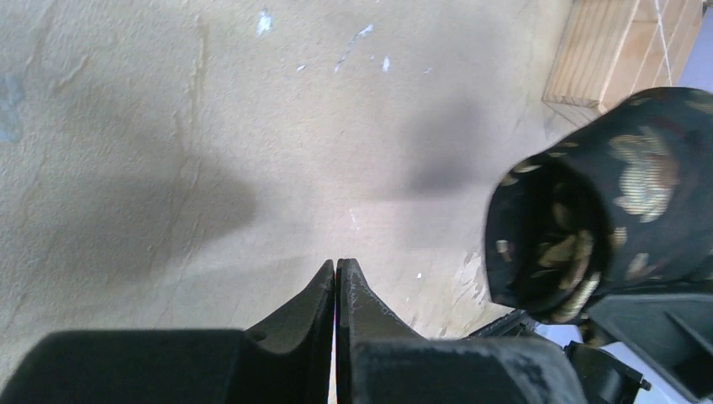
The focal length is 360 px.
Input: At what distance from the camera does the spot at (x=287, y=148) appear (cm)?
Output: 16.0 cm.
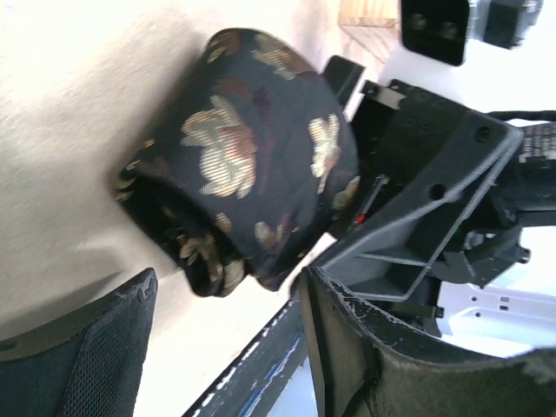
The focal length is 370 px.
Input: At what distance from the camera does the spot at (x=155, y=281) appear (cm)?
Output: 14.1 cm.
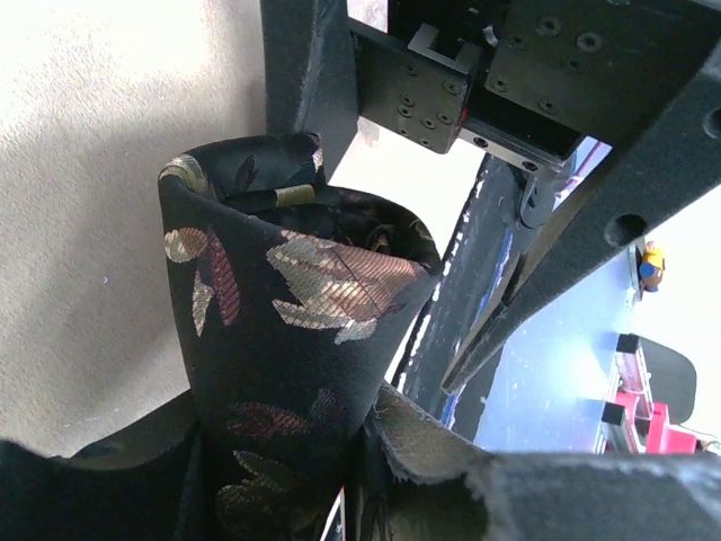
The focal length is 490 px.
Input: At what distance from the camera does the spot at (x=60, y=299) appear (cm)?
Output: 13.1 cm.
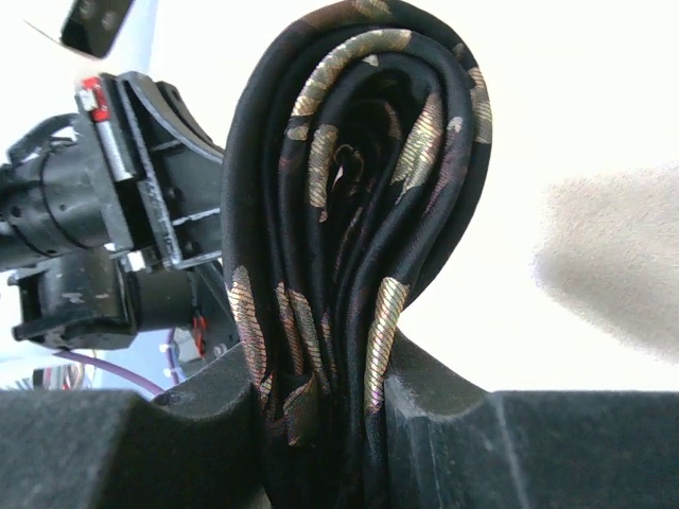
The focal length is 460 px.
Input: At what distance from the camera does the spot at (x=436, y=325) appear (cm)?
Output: 25.1 cm.
